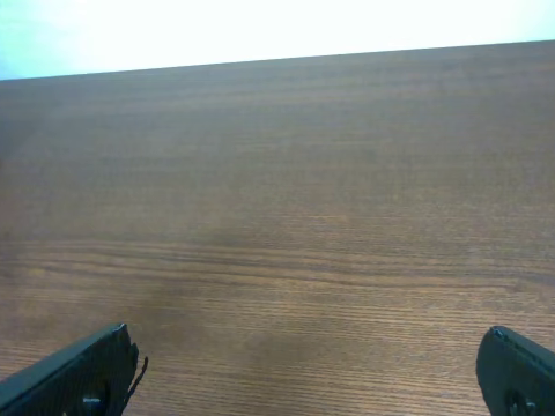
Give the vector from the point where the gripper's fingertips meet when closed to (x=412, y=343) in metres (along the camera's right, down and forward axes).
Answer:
(0.077, 0.050, 0.133)

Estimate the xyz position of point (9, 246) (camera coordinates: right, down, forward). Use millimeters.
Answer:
(-247, 36, 364)

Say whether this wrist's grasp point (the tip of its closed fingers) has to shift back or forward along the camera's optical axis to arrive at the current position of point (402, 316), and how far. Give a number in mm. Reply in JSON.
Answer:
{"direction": "forward", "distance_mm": 148}

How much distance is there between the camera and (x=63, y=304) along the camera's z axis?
30.2 cm

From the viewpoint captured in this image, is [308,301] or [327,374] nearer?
[327,374]

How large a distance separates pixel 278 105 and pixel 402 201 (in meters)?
0.23

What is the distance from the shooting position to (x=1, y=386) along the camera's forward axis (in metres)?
0.07

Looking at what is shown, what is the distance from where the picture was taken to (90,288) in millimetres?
309

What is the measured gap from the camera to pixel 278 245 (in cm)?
30.7

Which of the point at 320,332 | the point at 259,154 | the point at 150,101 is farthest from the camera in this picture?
the point at 150,101

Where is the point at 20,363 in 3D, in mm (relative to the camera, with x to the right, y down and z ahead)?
(-176, 107, 270)

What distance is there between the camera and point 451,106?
411 millimetres

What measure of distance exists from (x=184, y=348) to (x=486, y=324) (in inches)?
7.75

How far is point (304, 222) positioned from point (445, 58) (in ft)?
1.16

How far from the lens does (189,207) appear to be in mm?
361

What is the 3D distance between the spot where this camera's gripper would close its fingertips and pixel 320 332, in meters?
0.16

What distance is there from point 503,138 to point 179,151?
0.34 m

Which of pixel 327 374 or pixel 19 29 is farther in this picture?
pixel 19 29

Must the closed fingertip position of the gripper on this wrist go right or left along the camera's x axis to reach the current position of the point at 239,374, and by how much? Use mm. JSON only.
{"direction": "left", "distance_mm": 30}

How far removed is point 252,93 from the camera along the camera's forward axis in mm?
513

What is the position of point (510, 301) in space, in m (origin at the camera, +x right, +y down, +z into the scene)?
(0.154, 0.062, 0.235)

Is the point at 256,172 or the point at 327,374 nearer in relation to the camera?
the point at 327,374

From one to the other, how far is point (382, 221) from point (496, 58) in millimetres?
343

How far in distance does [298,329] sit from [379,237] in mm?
99

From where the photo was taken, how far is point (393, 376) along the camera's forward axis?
0.710ft

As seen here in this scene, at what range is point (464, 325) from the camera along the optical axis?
0.23m

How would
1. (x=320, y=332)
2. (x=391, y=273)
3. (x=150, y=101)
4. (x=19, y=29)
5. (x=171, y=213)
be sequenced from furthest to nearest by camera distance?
(x=19, y=29), (x=150, y=101), (x=171, y=213), (x=391, y=273), (x=320, y=332)
